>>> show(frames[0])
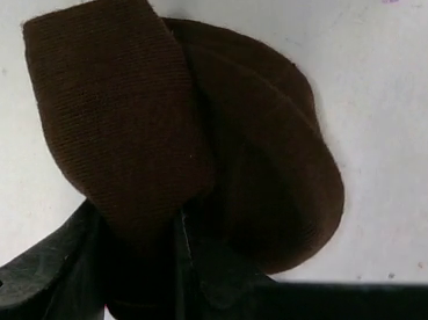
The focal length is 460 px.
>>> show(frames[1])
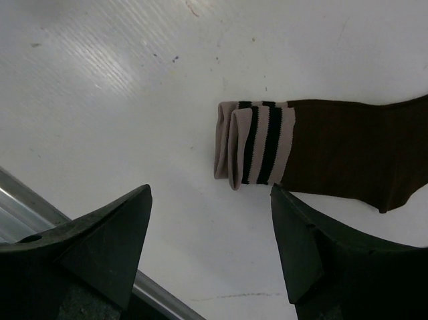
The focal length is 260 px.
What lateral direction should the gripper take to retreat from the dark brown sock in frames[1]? left
